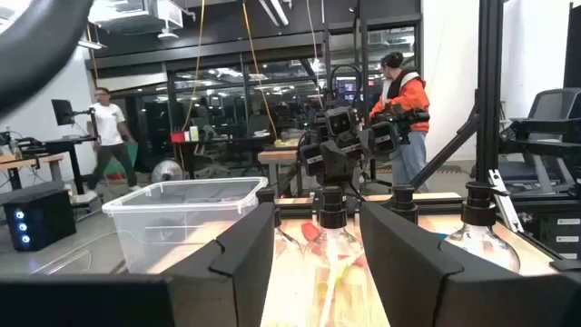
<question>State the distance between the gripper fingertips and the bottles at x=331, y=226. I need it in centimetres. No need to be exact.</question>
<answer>approx. 21 centimetres</answer>
